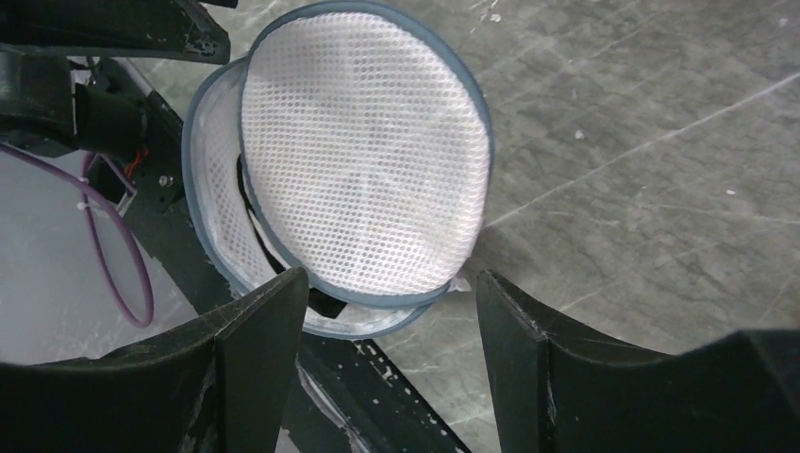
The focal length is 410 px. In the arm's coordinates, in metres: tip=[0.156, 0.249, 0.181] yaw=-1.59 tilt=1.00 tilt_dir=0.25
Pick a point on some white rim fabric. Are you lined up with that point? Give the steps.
White rim fabric: at (368, 141)
Going straight down, the gripper lands at: (448, 270)
Gap right in the picture ~ -0.041 m
Gap up in the picture ~ 0.070 m
Picture right, in the arm's axes = (cos(yaw), sin(yaw)) = (cos(-1.59), sin(-1.59)) = (-0.019, -1.000)
Picture up, in the arm's axes = (-sin(yaw), cos(yaw)) = (1.000, -0.019)
Move = gap right * picture right + gap up * picture up = -0.041 * (-0.019, -1.000) + 0.070 * (1.000, -0.019) = (0.071, 0.040) m
Target = tip + move = (0.156, 0.249) + (0.071, 0.040) = (0.227, 0.289) m
Length of the move = sqrt(0.071**2 + 0.040**2) = 0.081 m
Lined up (within 0.02 m)? 0.081 >= 0.02, so no
